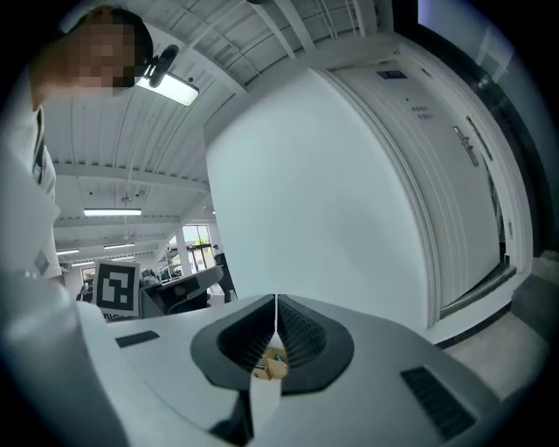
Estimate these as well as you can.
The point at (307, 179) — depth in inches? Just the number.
33.7

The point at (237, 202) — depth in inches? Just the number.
45.6

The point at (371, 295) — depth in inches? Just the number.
26.5

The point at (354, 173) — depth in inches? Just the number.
28.2

